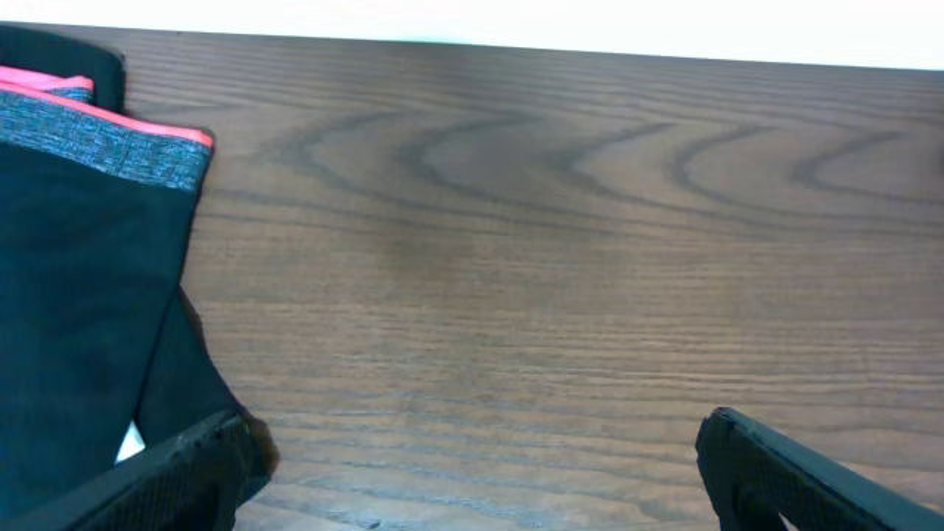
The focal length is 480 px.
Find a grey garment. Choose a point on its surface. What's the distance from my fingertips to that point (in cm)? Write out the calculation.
Where the fingertips would meet: at (471, 435), depth ≈ 9.5 cm
Grey garment: at (152, 160), depth ≈ 31.9 cm
Forward = object depth - fingertip depth = 31.9 - 9.5 = 22.4 cm
Right of the fingertips ≈ -21.7 cm
Down from the fingertips ≈ -10.5 cm
Distance = √(forward² + right² + down²) = √(22.4² + (-21.7)² + (-10.5)²) = 32.9 cm
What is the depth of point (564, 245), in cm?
34.8
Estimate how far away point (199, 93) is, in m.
0.353
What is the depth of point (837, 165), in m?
0.389
